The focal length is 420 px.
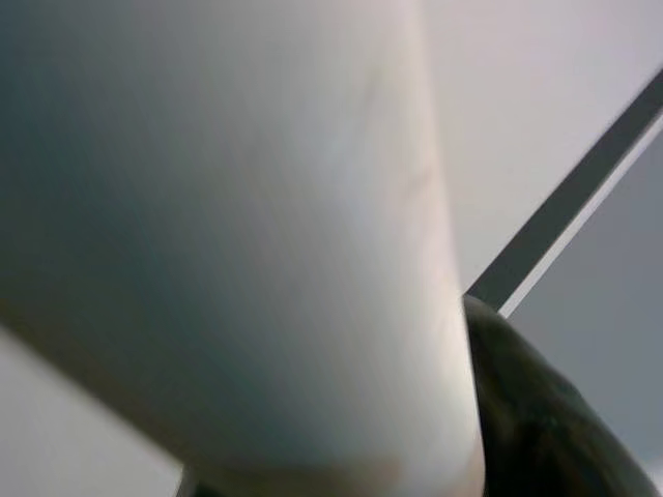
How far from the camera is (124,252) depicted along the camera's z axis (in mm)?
74

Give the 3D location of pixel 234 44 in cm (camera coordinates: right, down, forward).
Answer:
(-1.9, -4.0, 8.3)

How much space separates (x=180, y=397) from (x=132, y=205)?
0.122ft

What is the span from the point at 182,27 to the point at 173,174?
2.8 centimetres

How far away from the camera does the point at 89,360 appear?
0.09 meters

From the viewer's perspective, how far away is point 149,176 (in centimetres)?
7.4

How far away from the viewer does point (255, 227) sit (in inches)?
3.10

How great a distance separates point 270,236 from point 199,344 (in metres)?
0.02

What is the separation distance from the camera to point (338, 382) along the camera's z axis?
3.06 inches

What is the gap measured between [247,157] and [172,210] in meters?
0.02

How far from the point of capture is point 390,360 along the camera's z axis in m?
0.08

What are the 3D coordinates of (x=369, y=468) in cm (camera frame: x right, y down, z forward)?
(0.7, 4.0, 7.6)

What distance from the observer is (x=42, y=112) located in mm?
71

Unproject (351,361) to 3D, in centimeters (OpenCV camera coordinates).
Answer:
(0.3, 2.2, 7.8)

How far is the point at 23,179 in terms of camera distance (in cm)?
7.2

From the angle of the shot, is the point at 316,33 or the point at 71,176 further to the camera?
the point at 316,33

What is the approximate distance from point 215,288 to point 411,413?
4.2 cm

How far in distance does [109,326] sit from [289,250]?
3.7cm

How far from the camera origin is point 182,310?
0.07 m
